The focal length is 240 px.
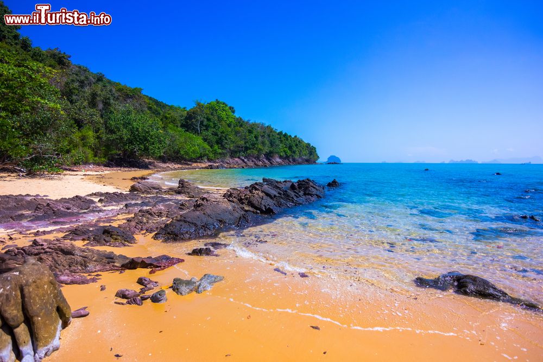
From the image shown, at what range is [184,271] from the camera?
575 centimetres

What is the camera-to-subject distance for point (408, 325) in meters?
4.09

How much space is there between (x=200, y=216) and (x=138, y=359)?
21.9 feet

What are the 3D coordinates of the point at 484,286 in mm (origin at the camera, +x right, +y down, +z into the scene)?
(4785, 2371, 5371)

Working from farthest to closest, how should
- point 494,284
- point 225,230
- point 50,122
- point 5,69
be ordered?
point 50,122 → point 5,69 → point 225,230 → point 494,284

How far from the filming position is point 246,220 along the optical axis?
11.1 meters

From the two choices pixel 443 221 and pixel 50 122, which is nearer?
pixel 443 221

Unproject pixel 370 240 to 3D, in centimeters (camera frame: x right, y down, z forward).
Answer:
(369, 222, 888)

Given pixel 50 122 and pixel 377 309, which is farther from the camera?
pixel 50 122

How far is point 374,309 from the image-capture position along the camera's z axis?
4531 mm

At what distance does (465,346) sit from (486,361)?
0.29 meters

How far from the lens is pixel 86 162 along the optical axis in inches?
1234

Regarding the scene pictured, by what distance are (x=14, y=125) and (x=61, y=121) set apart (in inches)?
170

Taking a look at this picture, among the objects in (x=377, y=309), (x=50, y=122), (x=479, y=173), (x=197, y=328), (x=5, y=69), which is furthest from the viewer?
(x=479, y=173)

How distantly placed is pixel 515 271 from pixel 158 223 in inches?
452

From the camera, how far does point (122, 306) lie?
13.6 ft

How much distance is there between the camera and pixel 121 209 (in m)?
11.3

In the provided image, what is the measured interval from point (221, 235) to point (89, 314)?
17.3 ft

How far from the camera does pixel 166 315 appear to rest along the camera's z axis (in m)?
4.02

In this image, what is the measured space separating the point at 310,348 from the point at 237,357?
1.07m

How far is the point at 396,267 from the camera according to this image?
6.56m

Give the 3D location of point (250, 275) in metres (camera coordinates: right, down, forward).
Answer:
(-0.51, 2.27, 5.70)

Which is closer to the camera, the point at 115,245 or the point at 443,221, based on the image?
the point at 115,245
